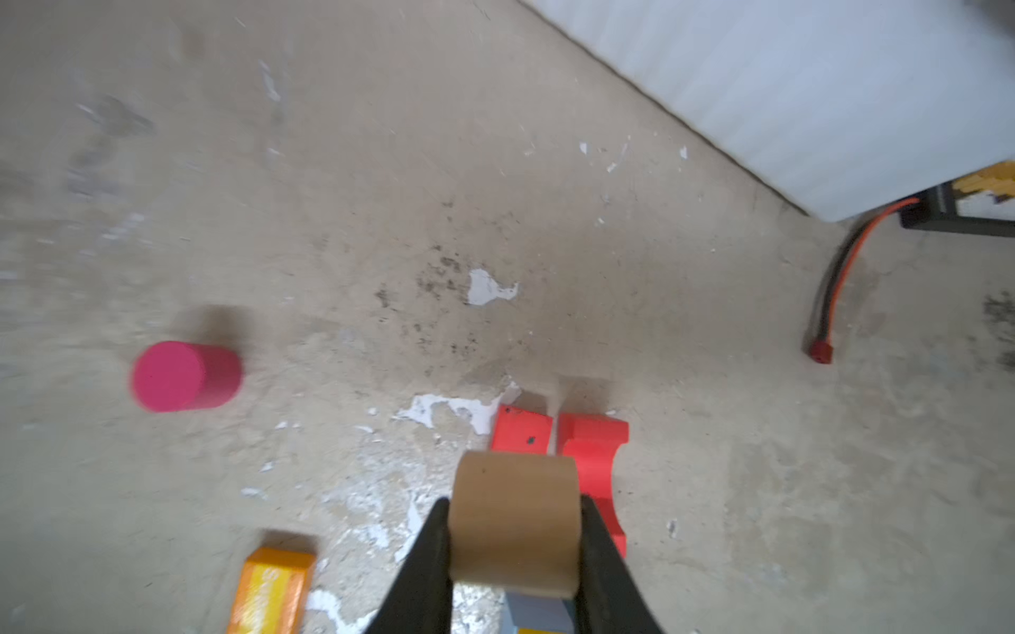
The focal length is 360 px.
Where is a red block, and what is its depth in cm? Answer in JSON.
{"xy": [523, 428], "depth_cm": 18.9}
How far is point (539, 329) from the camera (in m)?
0.213
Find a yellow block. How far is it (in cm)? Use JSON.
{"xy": [273, 588], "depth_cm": 16.3}
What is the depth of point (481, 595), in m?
0.188
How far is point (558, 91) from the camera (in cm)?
23.9
